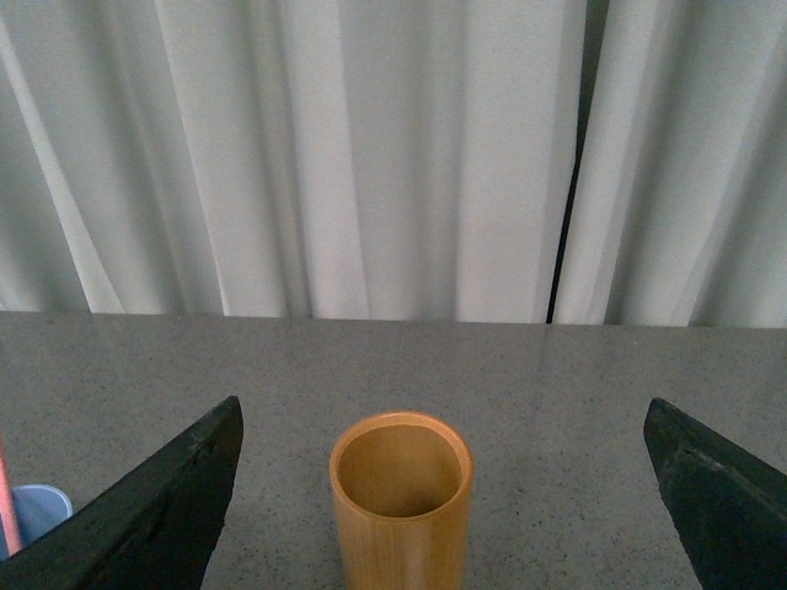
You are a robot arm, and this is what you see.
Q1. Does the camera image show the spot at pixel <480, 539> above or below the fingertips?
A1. below

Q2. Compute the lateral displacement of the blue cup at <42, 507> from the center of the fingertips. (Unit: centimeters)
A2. left: 22.4 cm

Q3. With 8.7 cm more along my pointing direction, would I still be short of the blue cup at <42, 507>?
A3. yes

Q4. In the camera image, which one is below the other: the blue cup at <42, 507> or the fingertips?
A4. the blue cup at <42, 507>

